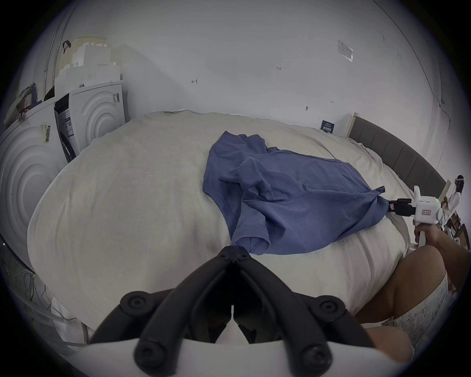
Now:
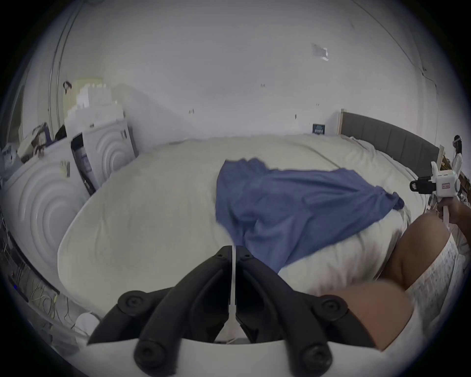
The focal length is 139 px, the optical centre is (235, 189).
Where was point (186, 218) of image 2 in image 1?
[159, 206]
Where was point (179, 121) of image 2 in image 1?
[179, 90]
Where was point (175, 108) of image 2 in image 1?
[177, 75]
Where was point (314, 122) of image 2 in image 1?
[324, 119]
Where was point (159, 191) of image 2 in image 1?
[136, 164]
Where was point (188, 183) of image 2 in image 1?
[172, 158]
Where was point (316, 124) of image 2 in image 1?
[325, 121]
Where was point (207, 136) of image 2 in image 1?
[207, 111]
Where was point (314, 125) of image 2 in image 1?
[323, 122]
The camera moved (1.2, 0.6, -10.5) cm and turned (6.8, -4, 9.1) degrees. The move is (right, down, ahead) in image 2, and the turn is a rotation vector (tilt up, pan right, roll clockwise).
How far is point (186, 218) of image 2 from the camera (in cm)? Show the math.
Same point in image 1: (159, 206)
Lens distortion: too large to triangulate
Estimated depth ≈ 33.9 cm
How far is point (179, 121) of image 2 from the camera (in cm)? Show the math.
Same point in image 1: (179, 90)
Lens distortion: too large to triangulate
Estimated depth ≈ 108.0 cm
